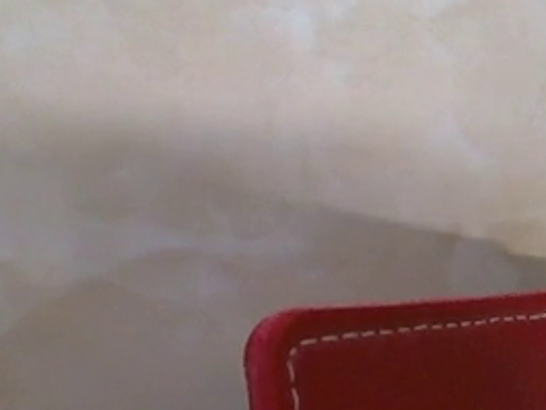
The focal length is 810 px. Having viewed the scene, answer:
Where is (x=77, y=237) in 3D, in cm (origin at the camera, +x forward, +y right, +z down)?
(10.5, -2.6, 0.4)

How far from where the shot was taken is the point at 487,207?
0.122 meters

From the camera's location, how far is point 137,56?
111mm

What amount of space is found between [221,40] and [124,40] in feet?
0.044

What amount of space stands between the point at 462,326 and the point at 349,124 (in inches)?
1.38

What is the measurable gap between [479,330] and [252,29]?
0.051 meters

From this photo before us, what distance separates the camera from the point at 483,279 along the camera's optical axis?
0.394 ft

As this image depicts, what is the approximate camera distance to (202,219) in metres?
0.110

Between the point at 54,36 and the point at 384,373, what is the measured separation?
61 mm

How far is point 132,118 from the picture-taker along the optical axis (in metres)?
0.110

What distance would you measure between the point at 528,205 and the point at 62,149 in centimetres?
6.8

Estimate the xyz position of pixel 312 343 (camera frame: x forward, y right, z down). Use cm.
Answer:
(8.5, 0.4, 1.5)

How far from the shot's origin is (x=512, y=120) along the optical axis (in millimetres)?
125

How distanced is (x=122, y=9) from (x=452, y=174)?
0.052 m

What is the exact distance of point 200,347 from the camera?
0.353 feet

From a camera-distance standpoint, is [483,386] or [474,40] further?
[474,40]

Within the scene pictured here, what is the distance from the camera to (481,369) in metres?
0.098

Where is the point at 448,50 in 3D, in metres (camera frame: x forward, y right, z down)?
(0.124, 0.025, -0.022)

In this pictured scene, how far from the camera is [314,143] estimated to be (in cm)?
11.6

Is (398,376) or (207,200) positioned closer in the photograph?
(398,376)
